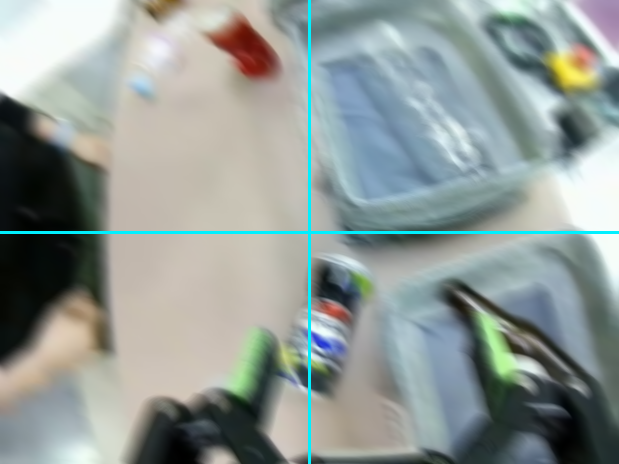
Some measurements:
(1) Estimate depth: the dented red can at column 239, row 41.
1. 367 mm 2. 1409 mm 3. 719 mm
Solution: 1
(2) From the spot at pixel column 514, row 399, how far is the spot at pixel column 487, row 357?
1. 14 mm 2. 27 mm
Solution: 2
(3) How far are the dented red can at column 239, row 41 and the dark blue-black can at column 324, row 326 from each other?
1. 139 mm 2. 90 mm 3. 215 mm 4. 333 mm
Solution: 4
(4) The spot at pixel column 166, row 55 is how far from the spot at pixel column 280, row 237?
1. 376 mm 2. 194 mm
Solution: 1
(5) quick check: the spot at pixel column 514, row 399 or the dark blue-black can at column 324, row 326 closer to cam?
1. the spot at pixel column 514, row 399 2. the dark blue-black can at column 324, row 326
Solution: 1
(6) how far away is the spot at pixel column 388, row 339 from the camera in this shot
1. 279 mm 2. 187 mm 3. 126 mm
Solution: 1
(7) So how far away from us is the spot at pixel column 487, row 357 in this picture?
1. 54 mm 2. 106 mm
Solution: 2
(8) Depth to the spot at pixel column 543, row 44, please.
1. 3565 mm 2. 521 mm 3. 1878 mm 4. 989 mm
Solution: 2
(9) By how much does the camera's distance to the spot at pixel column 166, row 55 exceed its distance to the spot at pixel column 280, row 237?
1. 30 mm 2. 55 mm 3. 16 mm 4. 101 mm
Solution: 4
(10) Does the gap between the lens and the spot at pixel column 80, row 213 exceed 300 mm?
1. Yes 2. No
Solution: 1
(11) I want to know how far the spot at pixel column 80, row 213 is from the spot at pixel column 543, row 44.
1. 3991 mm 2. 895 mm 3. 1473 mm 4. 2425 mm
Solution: 2
